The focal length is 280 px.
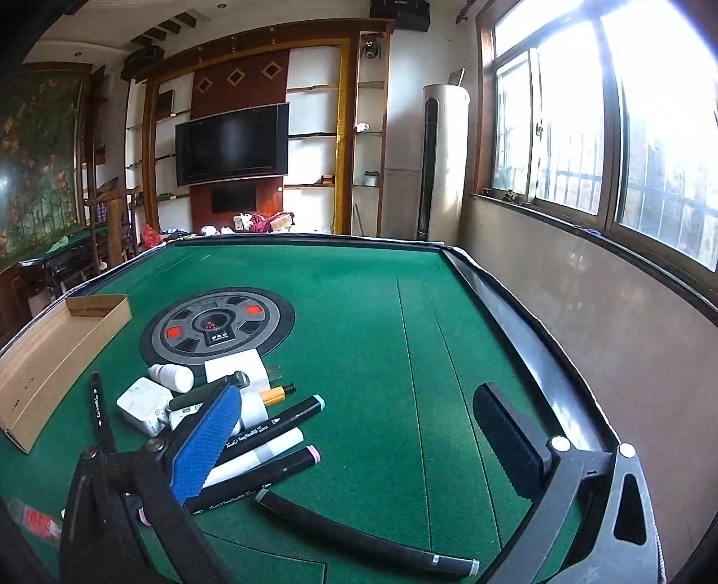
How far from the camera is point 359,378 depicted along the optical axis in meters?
0.276

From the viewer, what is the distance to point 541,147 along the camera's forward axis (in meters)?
1.150

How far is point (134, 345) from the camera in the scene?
28.5 cm

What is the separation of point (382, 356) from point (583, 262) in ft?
3.343

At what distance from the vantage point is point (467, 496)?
0.155 metres

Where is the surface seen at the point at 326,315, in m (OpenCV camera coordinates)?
(-0.045, 0.019, 0.390)

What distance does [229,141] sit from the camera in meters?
2.008

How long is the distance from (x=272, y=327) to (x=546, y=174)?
5.412ft

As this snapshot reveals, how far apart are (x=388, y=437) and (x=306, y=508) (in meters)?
0.095

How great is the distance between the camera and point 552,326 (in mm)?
1022

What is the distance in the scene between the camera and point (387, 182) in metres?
2.181

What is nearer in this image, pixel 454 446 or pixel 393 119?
pixel 454 446

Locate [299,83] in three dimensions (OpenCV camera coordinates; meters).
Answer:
(-0.519, -1.940, 1.869)

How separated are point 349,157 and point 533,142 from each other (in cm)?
147.9

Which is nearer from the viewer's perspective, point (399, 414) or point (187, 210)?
point (399, 414)

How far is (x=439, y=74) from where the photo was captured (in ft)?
5.489

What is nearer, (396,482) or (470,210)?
(396,482)
